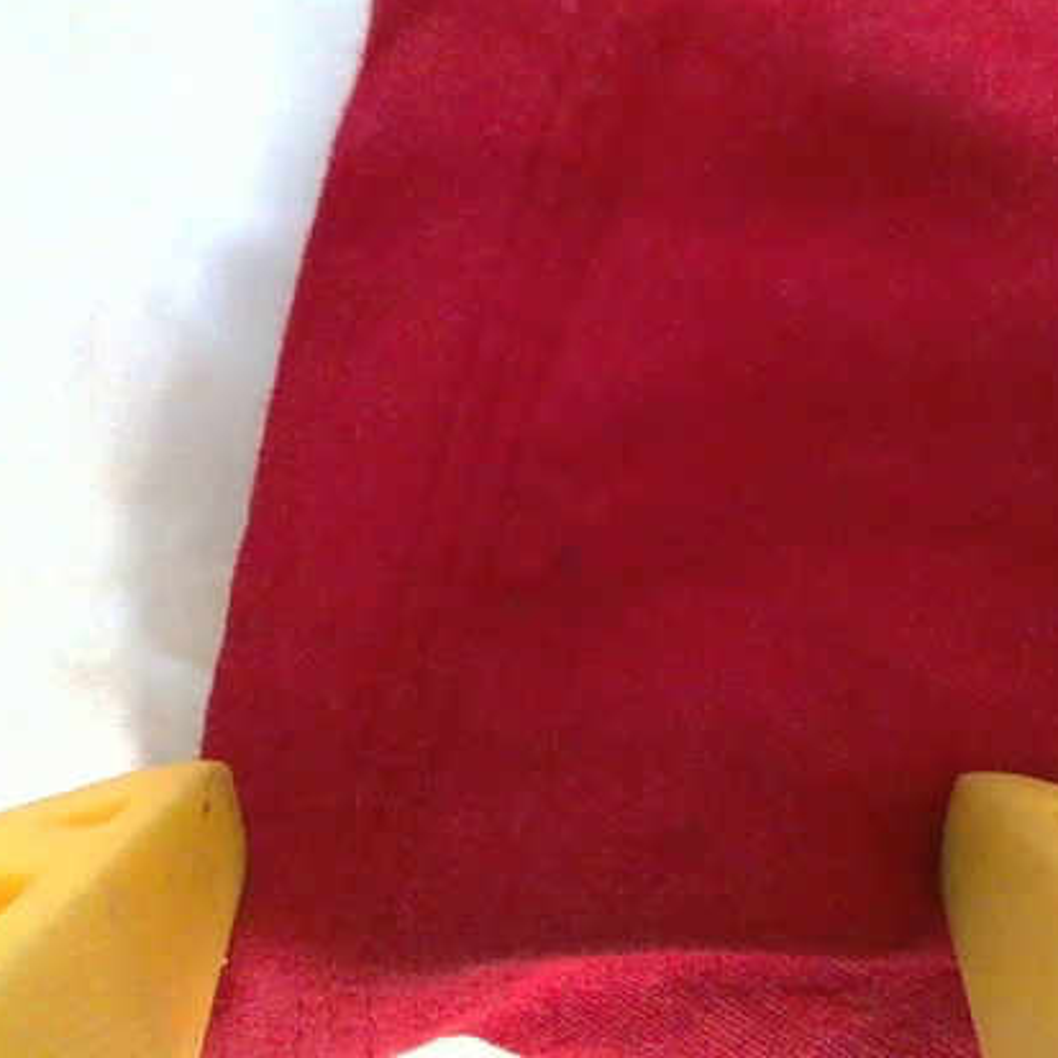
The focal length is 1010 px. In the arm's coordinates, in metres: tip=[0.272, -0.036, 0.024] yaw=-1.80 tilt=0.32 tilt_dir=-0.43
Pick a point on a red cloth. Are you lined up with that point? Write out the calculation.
Red cloth: pixel (849, 377)
Where the gripper would land: (589, 790)
Gap right in the picture: about 0.026 m
Gap up in the picture: about 0.040 m
Picture right, in the arm's axes = (cos(yaw), sin(yaw)) = (cos(-1.80), sin(-1.80)) = (-0.227, -0.974)
Picture up, in the arm's axes = (-sin(yaw), cos(yaw)) = (0.974, -0.227)
Move = gap right * picture right + gap up * picture up = 0.026 * (-0.227, -0.974) + 0.040 * (0.974, -0.227) = (0.033, -0.034) m
Goal = tip + move = (0.272, -0.036) + (0.033, -0.034) = (0.305, -0.070) m
Length of the move = sqrt(0.033^2 + (-0.034)^2) = 0.047 m
Lined up (within 0.02 m)? 0.047 >= 0.02, so no
